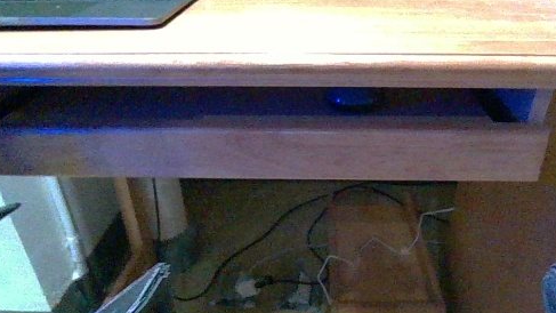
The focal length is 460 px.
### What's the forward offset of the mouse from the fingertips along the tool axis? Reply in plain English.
The mouse is 300 mm ahead.

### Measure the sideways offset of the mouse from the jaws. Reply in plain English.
23 mm to the right.

